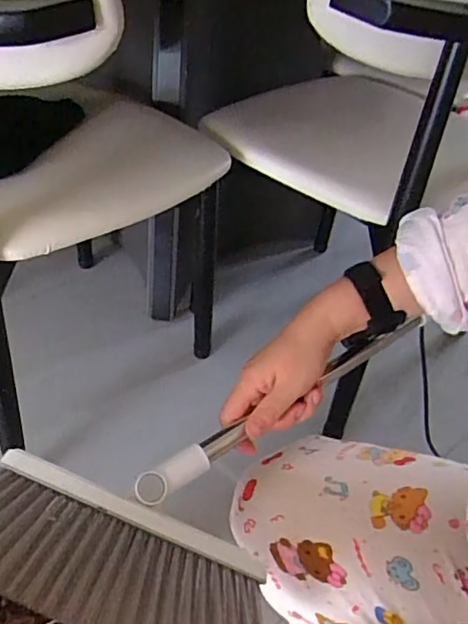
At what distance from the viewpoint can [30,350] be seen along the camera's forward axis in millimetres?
1092

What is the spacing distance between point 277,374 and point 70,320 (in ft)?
2.62

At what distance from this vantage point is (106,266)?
4.228ft

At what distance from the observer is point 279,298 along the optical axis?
4.196 ft

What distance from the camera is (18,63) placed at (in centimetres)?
49.9

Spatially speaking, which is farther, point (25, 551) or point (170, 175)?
point (170, 175)

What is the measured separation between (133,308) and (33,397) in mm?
326

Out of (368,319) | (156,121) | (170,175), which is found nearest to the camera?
(368,319)

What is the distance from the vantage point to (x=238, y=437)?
48.2 cm

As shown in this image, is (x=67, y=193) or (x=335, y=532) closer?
(x=335, y=532)

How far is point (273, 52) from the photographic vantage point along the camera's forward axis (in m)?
1.01

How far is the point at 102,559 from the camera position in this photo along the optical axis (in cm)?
40.2

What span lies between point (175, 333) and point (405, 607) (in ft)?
2.60

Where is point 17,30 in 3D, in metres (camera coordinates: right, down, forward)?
(-0.189, -0.243, 0.467)

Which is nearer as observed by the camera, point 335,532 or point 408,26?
point 335,532

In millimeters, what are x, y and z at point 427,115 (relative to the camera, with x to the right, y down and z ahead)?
(229, -235, 680)

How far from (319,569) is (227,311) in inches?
30.94

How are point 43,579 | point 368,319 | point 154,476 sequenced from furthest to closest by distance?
point 368,319, point 154,476, point 43,579

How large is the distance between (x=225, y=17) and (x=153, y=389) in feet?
2.15

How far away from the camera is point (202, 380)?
107.3 cm

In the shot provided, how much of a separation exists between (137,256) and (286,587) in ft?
3.09

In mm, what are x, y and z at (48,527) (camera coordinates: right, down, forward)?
(-138, 159, 396)

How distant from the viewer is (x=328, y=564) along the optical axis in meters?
0.47
